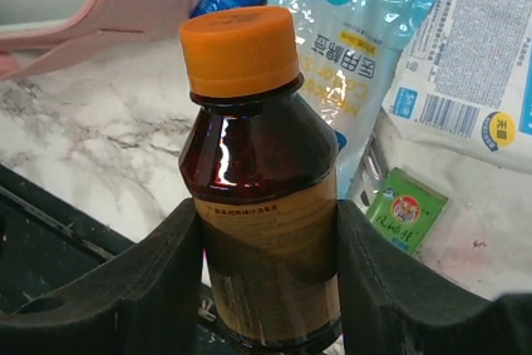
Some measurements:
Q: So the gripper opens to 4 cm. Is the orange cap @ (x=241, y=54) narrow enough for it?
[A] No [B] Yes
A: [B] Yes
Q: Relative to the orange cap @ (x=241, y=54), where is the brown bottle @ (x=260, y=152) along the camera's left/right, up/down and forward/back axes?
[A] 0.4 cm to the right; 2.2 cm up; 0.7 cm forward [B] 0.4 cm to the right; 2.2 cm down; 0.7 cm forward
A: [B] 0.4 cm to the right; 2.2 cm down; 0.7 cm forward
